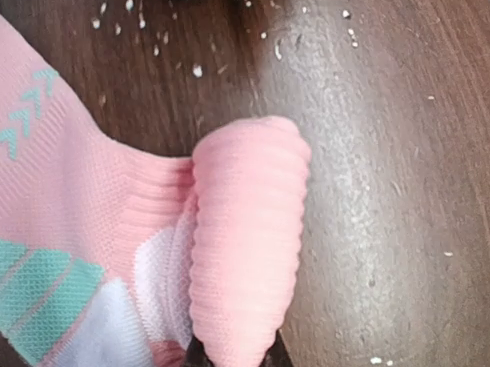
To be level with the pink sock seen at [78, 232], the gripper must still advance 1.5 centimeters.
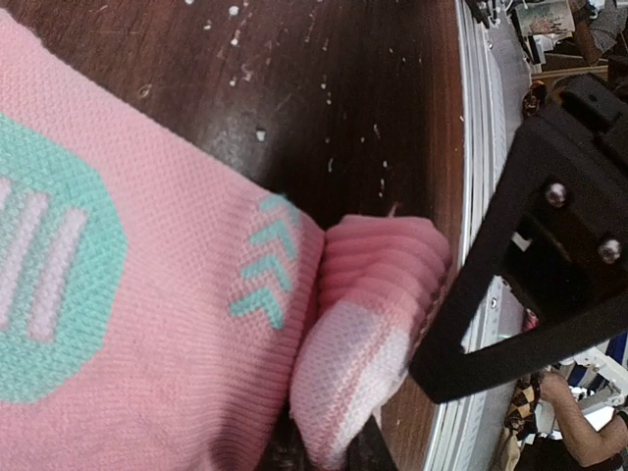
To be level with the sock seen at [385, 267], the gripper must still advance 1.0 centimeters.
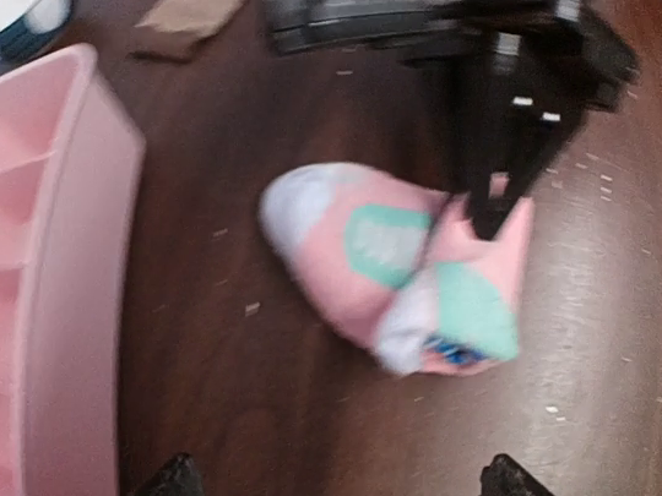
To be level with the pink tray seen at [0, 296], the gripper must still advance 11.7 centimeters.
